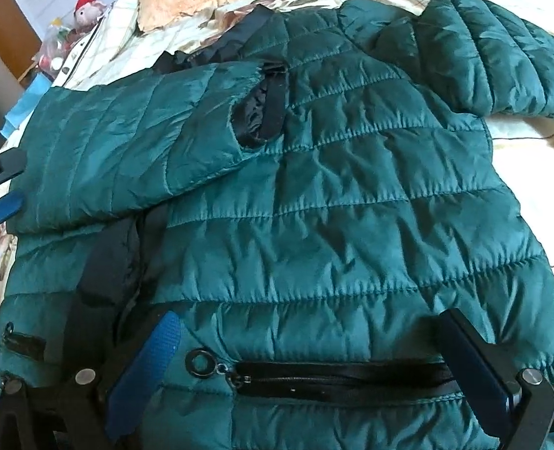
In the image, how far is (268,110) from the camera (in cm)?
18.7

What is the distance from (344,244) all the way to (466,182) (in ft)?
0.237

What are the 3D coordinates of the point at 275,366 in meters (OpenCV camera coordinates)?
(-0.001, 0.057, 0.113)

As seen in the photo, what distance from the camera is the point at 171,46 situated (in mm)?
464

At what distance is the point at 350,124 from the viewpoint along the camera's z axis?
0.573 feet

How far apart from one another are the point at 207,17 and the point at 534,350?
2.148ft

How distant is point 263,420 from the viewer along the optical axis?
10.3 cm

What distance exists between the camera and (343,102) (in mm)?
189

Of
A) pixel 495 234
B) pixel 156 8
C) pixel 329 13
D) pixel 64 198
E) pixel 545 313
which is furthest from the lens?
pixel 156 8

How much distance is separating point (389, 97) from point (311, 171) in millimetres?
75

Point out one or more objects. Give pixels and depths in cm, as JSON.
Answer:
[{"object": "large teal quilted jacket", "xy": [350, 221], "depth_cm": 13.8}, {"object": "zip pocket", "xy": [340, 383], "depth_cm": 10.2}]

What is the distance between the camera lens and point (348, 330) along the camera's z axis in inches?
4.35

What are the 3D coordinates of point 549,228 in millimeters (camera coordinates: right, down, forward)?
(154, 2, 121)

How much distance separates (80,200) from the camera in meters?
0.187

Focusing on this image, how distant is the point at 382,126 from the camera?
16.5 centimetres

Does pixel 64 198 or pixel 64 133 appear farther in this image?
pixel 64 133

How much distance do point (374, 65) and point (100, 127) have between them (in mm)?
219

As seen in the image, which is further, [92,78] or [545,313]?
[92,78]
